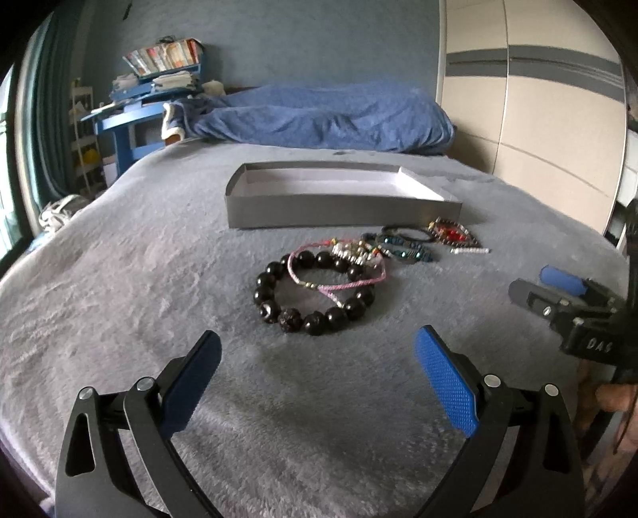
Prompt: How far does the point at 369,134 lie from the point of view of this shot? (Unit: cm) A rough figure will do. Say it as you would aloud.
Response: Ninety-nine centimetres

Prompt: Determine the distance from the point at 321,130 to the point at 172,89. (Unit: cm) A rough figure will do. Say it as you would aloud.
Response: Eighty-nine centimetres

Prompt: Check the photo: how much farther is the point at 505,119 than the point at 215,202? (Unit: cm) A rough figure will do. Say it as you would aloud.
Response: Seventy-one centimetres

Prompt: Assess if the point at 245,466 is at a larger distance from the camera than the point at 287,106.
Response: No

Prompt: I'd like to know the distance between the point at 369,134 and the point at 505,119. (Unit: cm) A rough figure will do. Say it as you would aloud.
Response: One hundred two centimetres

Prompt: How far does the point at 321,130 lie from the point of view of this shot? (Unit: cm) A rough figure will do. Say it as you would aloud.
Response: Ninety-seven centimetres

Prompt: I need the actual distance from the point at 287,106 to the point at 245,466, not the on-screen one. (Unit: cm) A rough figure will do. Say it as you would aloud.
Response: One hundred thirty-three centimetres

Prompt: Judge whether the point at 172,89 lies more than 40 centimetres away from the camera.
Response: Yes

